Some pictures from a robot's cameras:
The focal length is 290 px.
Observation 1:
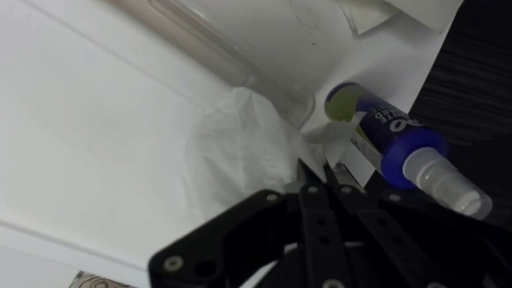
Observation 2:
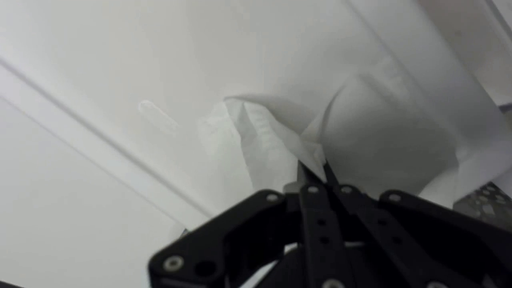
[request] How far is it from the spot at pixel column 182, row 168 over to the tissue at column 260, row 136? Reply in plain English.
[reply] The direct distance between the spot at pixel column 182, row 168 and the tissue at column 260, row 136 works out to 0.070 m.
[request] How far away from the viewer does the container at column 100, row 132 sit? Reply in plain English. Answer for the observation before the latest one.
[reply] From where the picture was taken, the container at column 100, row 132 is about 0.203 m away.
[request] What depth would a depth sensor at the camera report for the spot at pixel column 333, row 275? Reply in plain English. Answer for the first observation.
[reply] In camera coordinates, the spot at pixel column 333, row 275 has a depth of 0.072 m.
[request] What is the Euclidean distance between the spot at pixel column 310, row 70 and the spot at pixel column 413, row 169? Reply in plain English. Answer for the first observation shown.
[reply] A straight line from the spot at pixel column 310, row 70 to the spot at pixel column 413, row 169 would be 0.161 m long.
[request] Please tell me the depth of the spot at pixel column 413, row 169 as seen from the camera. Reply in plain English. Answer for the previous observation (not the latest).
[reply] The spot at pixel column 413, row 169 has a depth from the camera of 0.209 m.
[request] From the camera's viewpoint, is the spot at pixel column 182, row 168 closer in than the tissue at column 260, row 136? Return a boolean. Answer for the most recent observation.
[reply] false
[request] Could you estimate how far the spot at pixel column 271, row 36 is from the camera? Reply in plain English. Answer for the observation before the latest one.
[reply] The depth of the spot at pixel column 271, row 36 is 0.301 m.
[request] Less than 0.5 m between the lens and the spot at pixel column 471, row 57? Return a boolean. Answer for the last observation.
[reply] true
